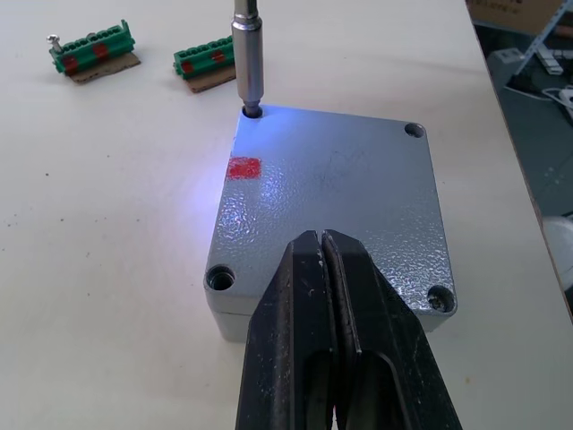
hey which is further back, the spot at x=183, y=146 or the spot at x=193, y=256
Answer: The spot at x=183, y=146 is deeper.
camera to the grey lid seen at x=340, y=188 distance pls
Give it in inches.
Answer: Estimated at 4.6 inches.
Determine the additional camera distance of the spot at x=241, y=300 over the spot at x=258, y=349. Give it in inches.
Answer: The spot at x=241, y=300 is farther by 1.2 inches.
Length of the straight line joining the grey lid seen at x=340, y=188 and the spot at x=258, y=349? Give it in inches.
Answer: roughly 2.6 inches
